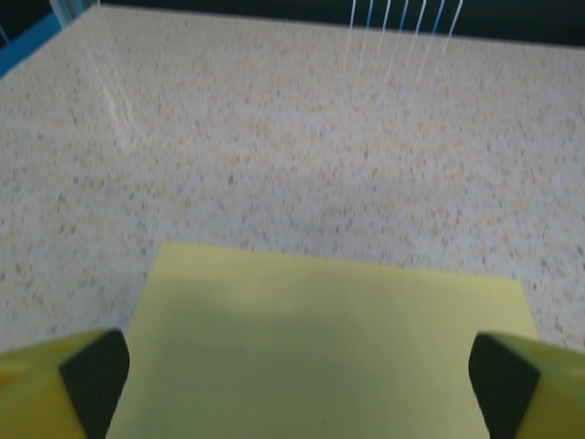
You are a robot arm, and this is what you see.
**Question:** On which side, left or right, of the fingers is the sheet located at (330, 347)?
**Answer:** Right.

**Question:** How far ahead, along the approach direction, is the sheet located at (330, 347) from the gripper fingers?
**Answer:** Approx. 2.1 inches.

